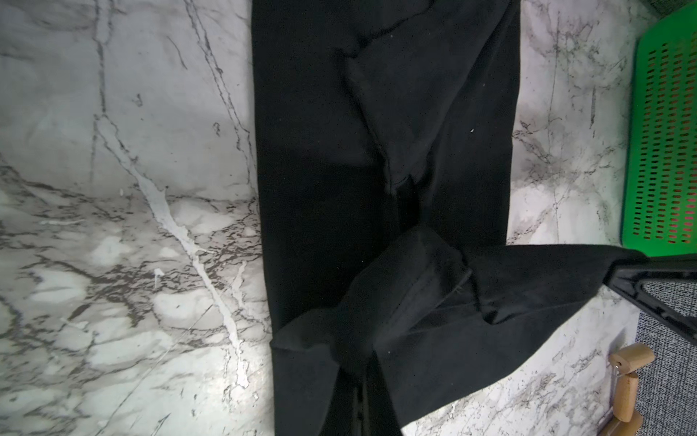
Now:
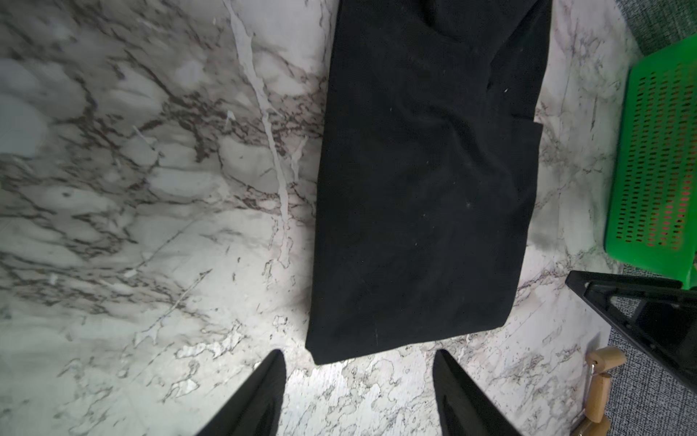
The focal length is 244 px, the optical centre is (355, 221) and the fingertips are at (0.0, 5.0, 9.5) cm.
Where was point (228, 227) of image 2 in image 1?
[178, 372]
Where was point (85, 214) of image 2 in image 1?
[35, 409]
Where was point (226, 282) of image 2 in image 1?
[187, 420]
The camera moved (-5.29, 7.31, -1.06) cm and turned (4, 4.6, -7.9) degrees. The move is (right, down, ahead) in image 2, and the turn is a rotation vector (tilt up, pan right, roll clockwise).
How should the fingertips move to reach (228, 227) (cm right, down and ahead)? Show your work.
In image 1: (178, 372)
Lens distortion: small
Corrected for the turn = (178, 372) rotated by (-4, -4.6, 7.9) degrees = (114, 378)
Parallax in y = 378 − 227 = 151 px
Pixels from centre = 378 − 221 = 157 px
Depth = (focal length × move down − pixels from centre × move ahead) / parallax = (244 × 7.31 − 157 × (-1.06)) / 151 = (1783.64 − (-166.42)) / 151 = 1950.06 / 151 = 12.9 cm
Right of the camera = (x − centre x) × depth / focal length = (228 − 355) × 12.9 / 244 = -6.7 cm
Down from the camera = (y − centre y) × depth / focal length = (227 − 221) × 12.9 / 244 = 0.3 cm
Offset = (right, down, depth) − fingertips = (-6.7, 0.3, 12.9) − (0.0, 5.0, 9.5) = (-6.7, -4.7, 3.4) cm
Would the fingertips close on that exact spot? no
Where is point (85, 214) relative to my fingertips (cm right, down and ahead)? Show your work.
In image 1: (35, 409)
Lens distortion: small
Corrected for the turn = (35, 409) rotated by (-4, -4.6, 7.9) degrees = (-77, 408)
Parallax in y = 408 − 214 = 194 px
Pixels from centre = 408 − 221 = 187 px
Depth = (focal length × move down − pixels from centre × move ahead) / parallax = (244 × 7.31 − 187 × (-1.06)) / 194 = (1783.64 − (-198.22)) / 194 = 1981.86 / 194 = 10.2 cm
Right of the camera = (x − centre x) × depth / focal length = (85 − 355) × 10.2 / 244 = -11.3 cm
Down from the camera = (y − centre y) × depth / focal length = (214 − 221) × 10.2 / 244 = -0.3 cm
Offset = (right, down, depth) − fingertips = (-11.3, -0.3, 10.2) − (0.0, 5.0, 9.5) = (-11.3, -5.3, 0.7) cm
Would the fingertips close on that exact spot? no
